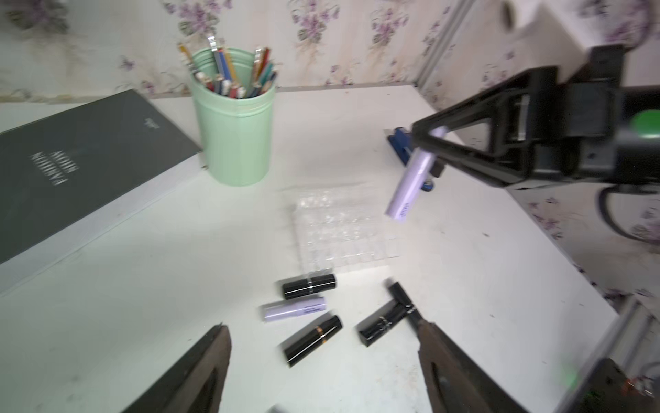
Cutting the print down the middle and keeping only the left piece, would you still have most of the grey book at (90, 162)?
yes

Treating the image as a 2D array with row 0 at the bottom, is the grey book at (90, 162) in a higher-numbered row than the lilac tube at (308, 306)?
yes

Looking from the camera, where would a wedge on the grey book at (90, 162) stop it from drifting sideways into the lilac tube at (308, 306), right or left?
right

